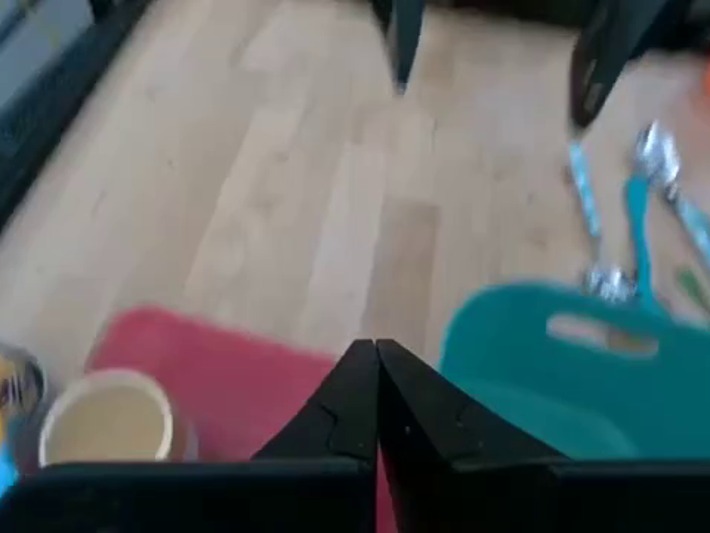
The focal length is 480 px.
[request] Looking at this photo, is the surface at (x=237, y=302) farther from the camera than the surface at (x=413, y=114)? Yes or no?
[reply] no
[request] Compared with the surface at (x=329, y=212), is the surface at (x=669, y=326) closer to the camera? Yes or no?
[reply] yes
[request] what's the real distance the surface at (x=432, y=447) to the surface at (x=329, y=212)
In cm, please. Just the number.
[reply] 36.2
[request] Need the closer of the surface at (x=432, y=447) and the surface at (x=358, y=243) to the camera.
[reply] surface at (x=432, y=447)
[request] Estimate the distance between the camera and the surface at (x=321, y=329). In cm, please. Just the number.
[reply] 36.4
[request] Determine the distance from the surface at (x=321, y=329) to the surface at (x=669, y=326). In cm, please. Just the number.
[reply] 21.7
